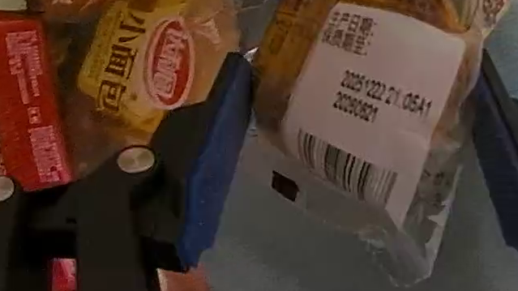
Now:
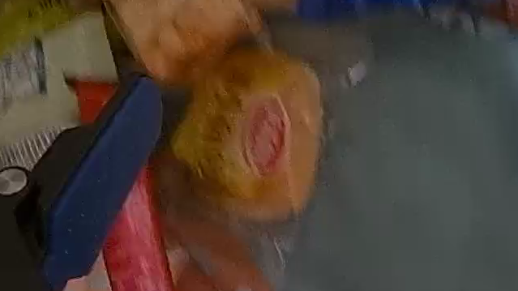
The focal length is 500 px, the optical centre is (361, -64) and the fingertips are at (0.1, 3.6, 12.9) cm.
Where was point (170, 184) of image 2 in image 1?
[87, 128]
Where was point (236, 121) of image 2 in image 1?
[138, 46]
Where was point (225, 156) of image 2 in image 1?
[127, 86]
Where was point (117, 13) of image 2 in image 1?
out of view
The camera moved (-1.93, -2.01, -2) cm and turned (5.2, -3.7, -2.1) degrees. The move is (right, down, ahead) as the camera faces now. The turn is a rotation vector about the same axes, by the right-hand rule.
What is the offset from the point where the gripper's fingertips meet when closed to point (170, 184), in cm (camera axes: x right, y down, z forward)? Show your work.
Match in image 1: (87, 128)
Lens distortion: too large to triangulate
Depth ≈ 17.0 cm
Right of the camera ≈ -7.6 cm
Down from the camera ≈ 9.8 cm
From the fingertips = (right, down, depth) - fingertips = (-7.6, 9.8, 17.0) - (0.1, 3.6, 12.9) = (-7.7, 6.2, 4.1) cm
If I closed now, would that point be between the fingertips? no
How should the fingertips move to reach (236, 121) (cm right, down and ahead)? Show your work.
Match in image 1: (138, 46)
Lens distortion: too large to triangulate
Depth ≈ 17.0 cm
Right of the camera ≈ -4.6 cm
Down from the camera ≈ 6.8 cm
From the fingertips = (right, down, depth) - fingertips = (-4.6, 6.8, 17.0) - (0.1, 3.6, 12.9) = (-4.7, 3.2, 4.1) cm
If I closed now, would that point be between the fingertips? no
